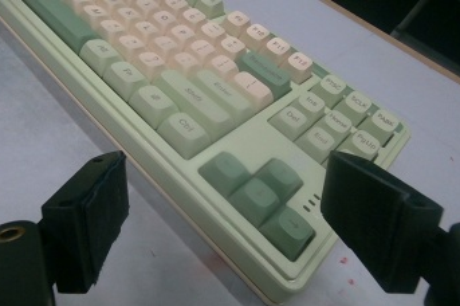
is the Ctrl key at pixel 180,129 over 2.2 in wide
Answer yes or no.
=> no
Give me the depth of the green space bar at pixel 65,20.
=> 6.8 in
